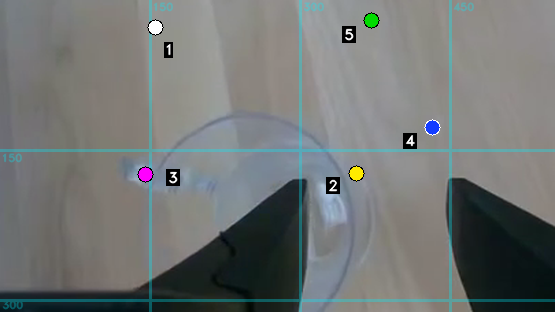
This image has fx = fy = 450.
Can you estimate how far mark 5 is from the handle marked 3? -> 148 mm.
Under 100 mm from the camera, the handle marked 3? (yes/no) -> No.
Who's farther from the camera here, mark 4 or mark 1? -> Mark 1.
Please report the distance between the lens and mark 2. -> 217 mm.
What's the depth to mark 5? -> 223 mm.
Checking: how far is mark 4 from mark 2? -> 44 mm.
